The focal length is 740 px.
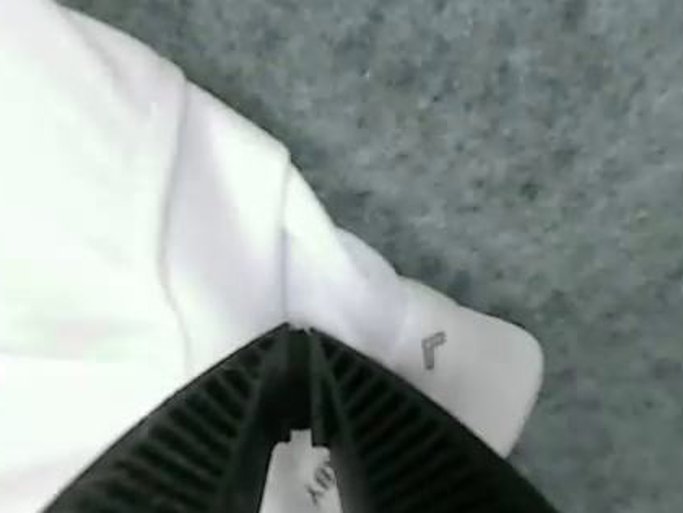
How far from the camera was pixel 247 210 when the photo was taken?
0.110m

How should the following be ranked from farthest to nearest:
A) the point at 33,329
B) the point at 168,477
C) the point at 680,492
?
the point at 680,492
the point at 33,329
the point at 168,477

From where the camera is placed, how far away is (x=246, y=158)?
0.352 ft

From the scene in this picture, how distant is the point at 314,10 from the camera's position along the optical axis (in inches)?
3.99

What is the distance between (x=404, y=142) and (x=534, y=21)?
0.025m

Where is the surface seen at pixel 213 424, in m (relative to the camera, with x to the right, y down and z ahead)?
(-0.018, 0.023, 0.103)

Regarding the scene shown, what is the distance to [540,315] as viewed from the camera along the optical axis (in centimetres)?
12.1

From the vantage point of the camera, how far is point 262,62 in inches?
4.11

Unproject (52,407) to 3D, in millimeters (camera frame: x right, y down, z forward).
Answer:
(-46, 24, 120)

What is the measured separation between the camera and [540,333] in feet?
0.403

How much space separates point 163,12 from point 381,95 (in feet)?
0.105

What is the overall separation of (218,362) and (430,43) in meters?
0.056

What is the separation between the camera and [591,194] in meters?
0.112

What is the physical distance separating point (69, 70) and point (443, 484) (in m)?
0.074

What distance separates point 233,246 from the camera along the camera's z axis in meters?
0.112

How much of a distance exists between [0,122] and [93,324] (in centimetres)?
3.2

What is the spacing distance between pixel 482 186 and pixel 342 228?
22mm

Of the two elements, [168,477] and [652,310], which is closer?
[168,477]

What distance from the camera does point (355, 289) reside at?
0.115m

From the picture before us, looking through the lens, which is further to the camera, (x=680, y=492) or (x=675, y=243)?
(x=680, y=492)

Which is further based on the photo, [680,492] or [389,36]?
[680,492]

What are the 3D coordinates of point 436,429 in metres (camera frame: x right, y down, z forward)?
(0.013, 0.024, 0.103)

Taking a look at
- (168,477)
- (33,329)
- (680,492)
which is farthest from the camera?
(680,492)
